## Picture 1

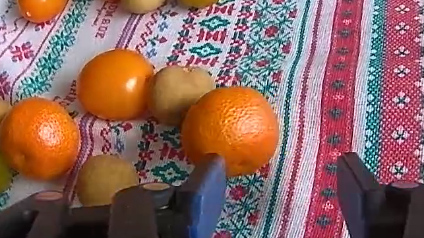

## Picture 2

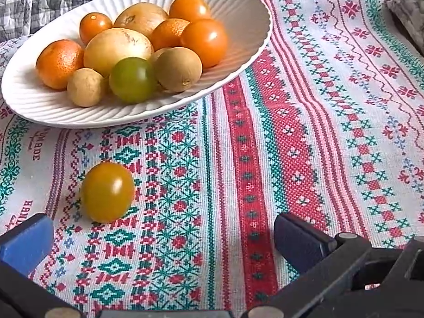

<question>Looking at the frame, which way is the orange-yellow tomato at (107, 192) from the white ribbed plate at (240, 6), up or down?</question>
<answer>Down.</answer>
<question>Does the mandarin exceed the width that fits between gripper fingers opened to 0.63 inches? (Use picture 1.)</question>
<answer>Yes.</answer>
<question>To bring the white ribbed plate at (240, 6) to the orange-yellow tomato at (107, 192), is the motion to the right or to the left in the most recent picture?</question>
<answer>Left.</answer>
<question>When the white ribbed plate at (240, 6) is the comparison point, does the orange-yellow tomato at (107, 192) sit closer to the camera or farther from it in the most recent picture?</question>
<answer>Closer.</answer>
